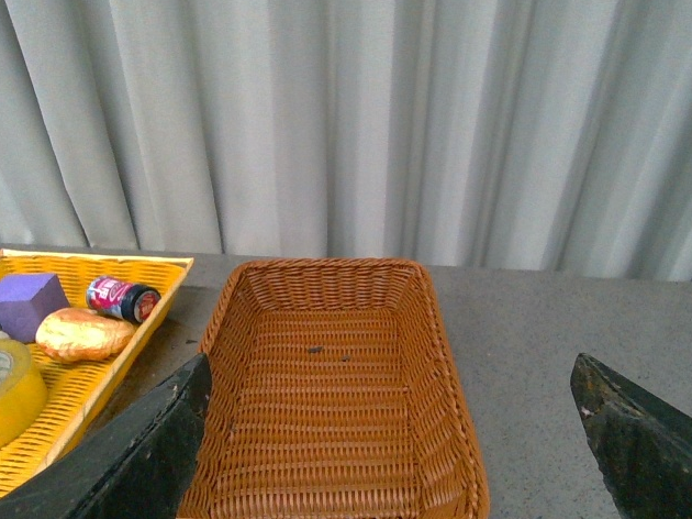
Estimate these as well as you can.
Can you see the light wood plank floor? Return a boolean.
False

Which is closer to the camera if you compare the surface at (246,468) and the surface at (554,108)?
surface at (246,468)

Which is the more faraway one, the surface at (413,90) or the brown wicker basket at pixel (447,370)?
surface at (413,90)

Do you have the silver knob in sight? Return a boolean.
False

